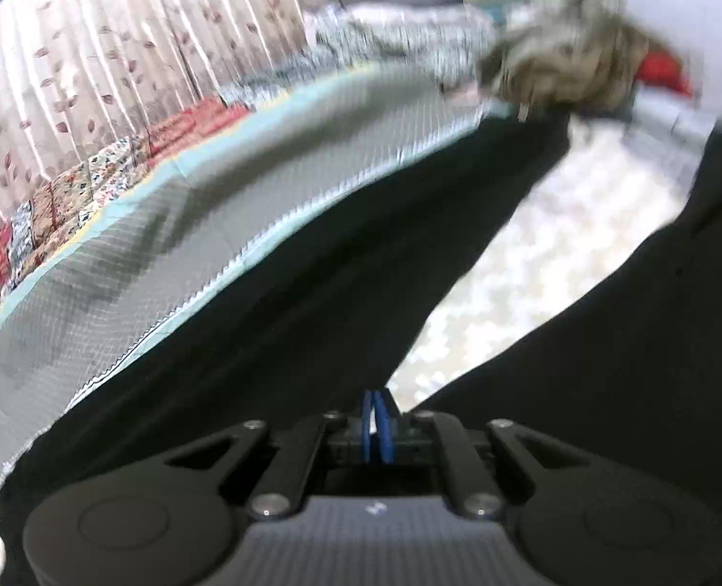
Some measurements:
If I'm looking through this camera, how far away is the spot at (505, 138) in meters? Tell me briefly.
Close to 0.456 m.
What distance is the spot at (258, 160) from the camera at in meters? Tell me briefly.
Somewhere near 0.549 m.
What is the true 3D distance from the spot at (258, 160) to the spot at (517, 152) in meters? Tell me briefly.
Straight line: 0.397 m.
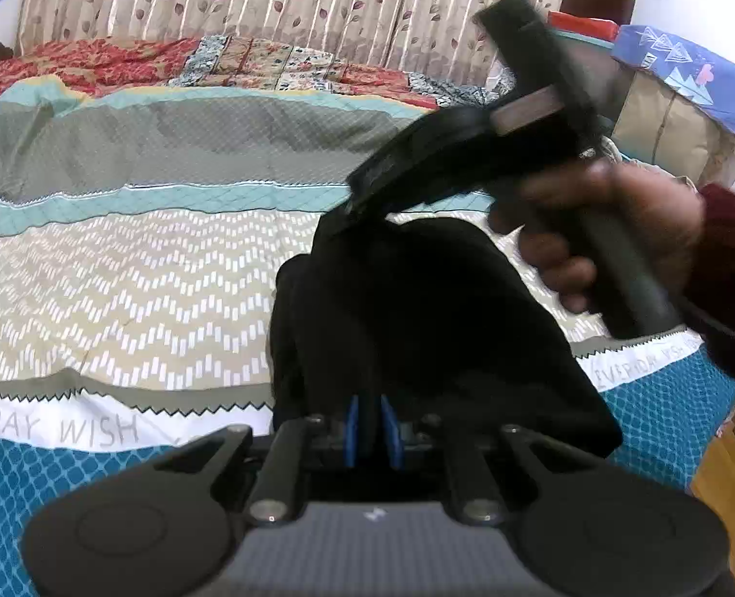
If I'm looking through this camera, how far away is the spot at (129, 394) in meters? Tell me briefly.
Close to 0.197 m.
What distance is the spot at (177, 239) from the camera at in meters? Tell me briefly.
Somewhere near 0.354 m.
What is the true 3D distance from the spot at (358, 74) to the spot at (177, 239) in meters? Tell me briefly.
Straight line: 0.890 m.
